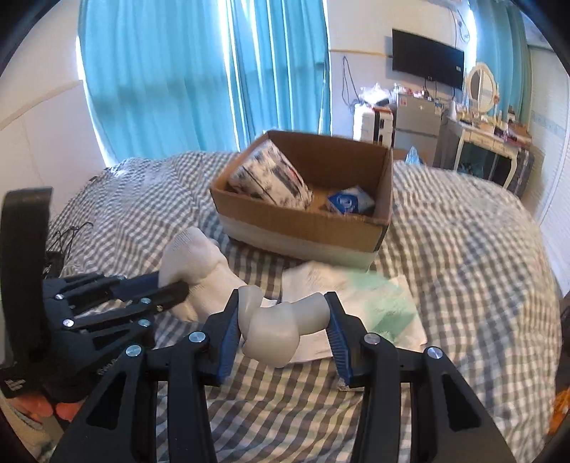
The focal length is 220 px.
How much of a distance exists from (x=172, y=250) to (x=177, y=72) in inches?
58.97

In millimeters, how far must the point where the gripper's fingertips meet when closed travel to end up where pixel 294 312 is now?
26

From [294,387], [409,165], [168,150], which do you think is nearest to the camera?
[294,387]

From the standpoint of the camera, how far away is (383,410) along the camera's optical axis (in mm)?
41

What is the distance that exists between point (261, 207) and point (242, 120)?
6.815 ft

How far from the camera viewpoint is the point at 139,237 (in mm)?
330

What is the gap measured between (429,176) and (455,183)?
7.2cm

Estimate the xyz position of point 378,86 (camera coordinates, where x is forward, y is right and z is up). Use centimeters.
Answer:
(131.3, 73.7, 121.0)

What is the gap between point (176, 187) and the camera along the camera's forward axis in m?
0.47

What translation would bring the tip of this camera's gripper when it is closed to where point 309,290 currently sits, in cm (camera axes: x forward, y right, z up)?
(9.5, 2.4, -1.6)

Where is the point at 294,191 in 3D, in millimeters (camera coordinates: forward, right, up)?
(300, 14, 66)

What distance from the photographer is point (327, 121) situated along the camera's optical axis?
1843 millimetres

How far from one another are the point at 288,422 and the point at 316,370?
0.07 m

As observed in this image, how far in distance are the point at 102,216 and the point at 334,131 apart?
6.460 ft

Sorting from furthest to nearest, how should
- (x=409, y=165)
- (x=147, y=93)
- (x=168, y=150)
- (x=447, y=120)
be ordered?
(x=447, y=120), (x=168, y=150), (x=147, y=93), (x=409, y=165)

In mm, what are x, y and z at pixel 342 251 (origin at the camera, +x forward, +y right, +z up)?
(247, 67, -14)

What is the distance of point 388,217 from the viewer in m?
0.21

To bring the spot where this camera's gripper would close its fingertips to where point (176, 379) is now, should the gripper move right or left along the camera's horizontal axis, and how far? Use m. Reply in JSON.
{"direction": "left", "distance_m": 0.034}

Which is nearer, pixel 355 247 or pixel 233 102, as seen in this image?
pixel 355 247

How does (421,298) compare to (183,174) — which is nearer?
(421,298)

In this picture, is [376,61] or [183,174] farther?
[376,61]

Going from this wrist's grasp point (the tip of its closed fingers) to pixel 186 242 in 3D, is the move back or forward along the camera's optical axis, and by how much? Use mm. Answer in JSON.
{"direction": "forward", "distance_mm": 50}

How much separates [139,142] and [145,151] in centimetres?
7.0

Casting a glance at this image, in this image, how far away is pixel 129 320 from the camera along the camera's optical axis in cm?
10.3

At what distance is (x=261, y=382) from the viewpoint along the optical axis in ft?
0.63

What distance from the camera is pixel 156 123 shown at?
39.85 inches

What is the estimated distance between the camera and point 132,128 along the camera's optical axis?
2.828ft
